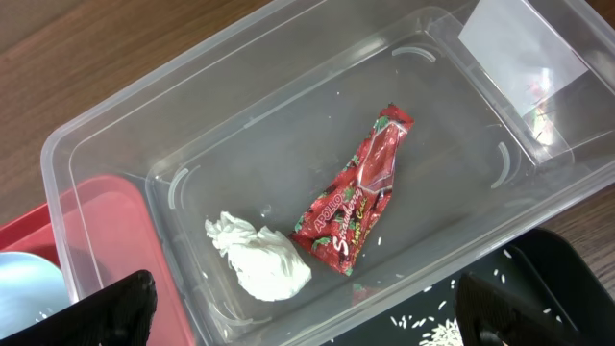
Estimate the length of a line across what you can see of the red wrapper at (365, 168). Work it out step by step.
True span: about 13.3 cm
Endpoints: (319, 258), (397, 108)
Span in pixels = sqrt((397 - 319)^2 + (258 - 108)^2) = 169 px
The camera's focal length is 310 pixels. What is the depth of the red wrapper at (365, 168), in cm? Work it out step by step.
Depth = focal length * true span / span in pixels = 310 * 13.3 / 169 = 24.4 cm
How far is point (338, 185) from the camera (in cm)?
24.8
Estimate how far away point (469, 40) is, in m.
0.240
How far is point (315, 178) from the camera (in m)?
0.267
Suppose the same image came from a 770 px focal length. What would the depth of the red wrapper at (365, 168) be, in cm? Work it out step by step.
Depth = focal length * true span / span in pixels = 770 * 13.3 / 169 = 60.6 cm
